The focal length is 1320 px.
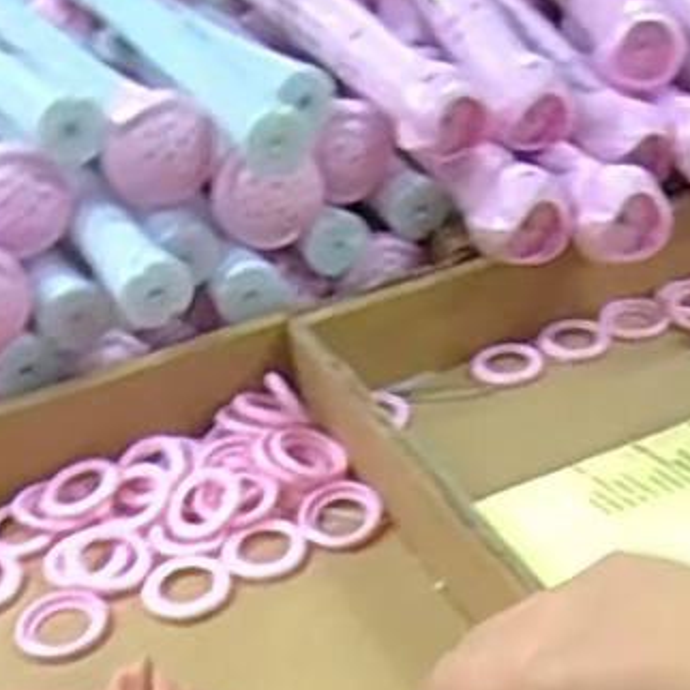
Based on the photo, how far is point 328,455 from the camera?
0.621 m

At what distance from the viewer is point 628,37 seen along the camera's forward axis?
2.448 ft

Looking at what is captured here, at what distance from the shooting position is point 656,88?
29.47 inches

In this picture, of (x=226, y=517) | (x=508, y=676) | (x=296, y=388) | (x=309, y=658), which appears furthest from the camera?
(x=296, y=388)

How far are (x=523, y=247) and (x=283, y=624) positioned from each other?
0.239 metres

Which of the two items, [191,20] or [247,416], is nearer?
[247,416]

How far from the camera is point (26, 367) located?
632mm

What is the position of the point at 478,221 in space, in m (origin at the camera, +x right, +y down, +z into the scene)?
(0.067, -0.061, 0.661)

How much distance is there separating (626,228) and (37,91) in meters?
0.301

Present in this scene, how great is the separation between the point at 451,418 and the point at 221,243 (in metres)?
0.145

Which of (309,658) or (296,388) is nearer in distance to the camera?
(309,658)

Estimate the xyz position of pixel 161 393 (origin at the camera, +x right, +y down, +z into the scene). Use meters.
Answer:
(-0.089, 0.024, 0.649)

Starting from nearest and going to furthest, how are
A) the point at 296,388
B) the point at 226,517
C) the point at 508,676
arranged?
the point at 508,676 < the point at 226,517 < the point at 296,388

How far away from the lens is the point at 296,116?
63.2cm

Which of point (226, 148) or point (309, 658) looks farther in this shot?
point (226, 148)

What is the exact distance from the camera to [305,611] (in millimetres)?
547

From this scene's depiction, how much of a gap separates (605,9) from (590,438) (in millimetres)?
282

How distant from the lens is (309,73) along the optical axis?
2.117ft

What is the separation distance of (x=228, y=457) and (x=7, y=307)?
120 millimetres

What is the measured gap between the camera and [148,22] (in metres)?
0.724

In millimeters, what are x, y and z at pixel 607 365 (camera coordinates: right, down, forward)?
(140, 11, 697)

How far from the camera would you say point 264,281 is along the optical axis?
2.147 feet

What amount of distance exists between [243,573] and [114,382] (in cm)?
11.9
